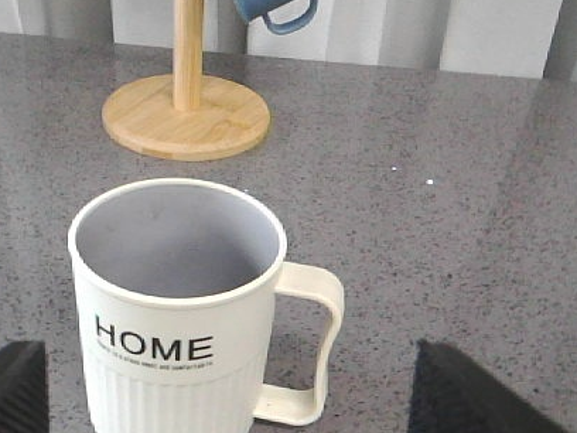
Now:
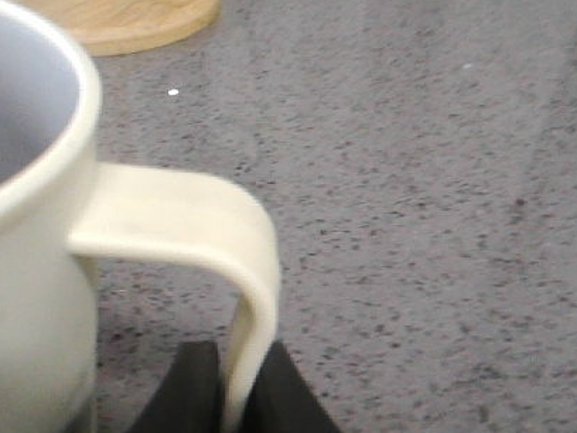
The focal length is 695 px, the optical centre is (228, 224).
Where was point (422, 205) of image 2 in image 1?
[395, 274]
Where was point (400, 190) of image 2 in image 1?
[383, 264]
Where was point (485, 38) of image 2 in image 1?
[444, 161]
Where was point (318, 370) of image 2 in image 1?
[337, 358]
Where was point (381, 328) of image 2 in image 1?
[368, 340]
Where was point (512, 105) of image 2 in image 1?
[454, 212]
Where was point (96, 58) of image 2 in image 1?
[193, 162]
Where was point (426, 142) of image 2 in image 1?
[400, 234]
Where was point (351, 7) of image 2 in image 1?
[357, 130]
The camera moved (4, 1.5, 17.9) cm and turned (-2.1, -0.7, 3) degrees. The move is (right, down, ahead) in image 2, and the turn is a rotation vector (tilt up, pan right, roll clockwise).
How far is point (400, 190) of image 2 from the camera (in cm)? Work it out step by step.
Same point in image 1: (383, 264)
Lens distortion: small
Without the rotation = (383, 264) rotated by (2.1, 0.7, -3) degrees = (393, 230)
Parallax in y = 230 - 190 = 40 px
Pixels from centre = 230 - 224 = 6 px
Depth = (focal length * move down - pixels from centre * move ahead) / parallax = (695 * 1.5 - 6 * 17.9) / 40 = (1042.5 - 107.4) / 40 = 935.1 / 40 = 23.4 cm
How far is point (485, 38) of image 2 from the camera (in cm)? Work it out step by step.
Same point in image 1: (444, 161)
Lens distortion: small
Without the rotation = (444, 161) rotated by (2.1, 0.7, -3) degrees = (450, 123)
Parallax in y = 123 - 38 = 85 px
Pixels from centre = 123 - 224 = -101 px
Depth = (focal length * move down - pixels from centre * move ahead) / parallax = (695 * 1.5 - (-101) * 17.9) / 85 = (1042.5 - (-1807.9)) / 85 = 2850.4 / 85 = 33.5 cm
